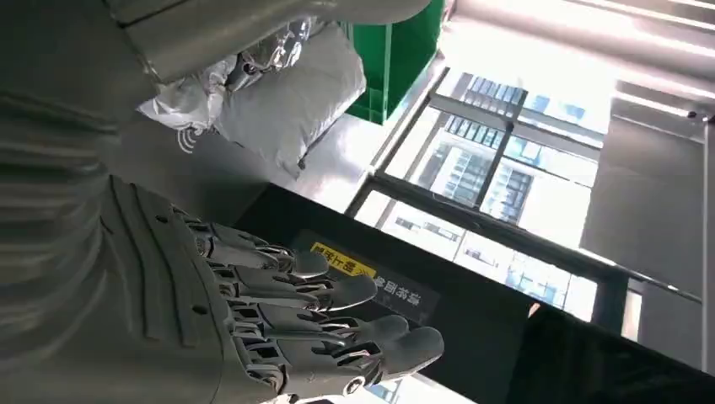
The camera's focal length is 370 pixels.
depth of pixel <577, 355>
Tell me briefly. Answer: From the lens, pixel <577, 355> is about 16.0 in away.
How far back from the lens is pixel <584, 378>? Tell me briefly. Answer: Relative to the camera, pixel <584, 378> sits at a depth of 15.5 in.
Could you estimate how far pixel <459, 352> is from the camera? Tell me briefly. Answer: Pixel <459, 352> sits 16.1 in from the camera.
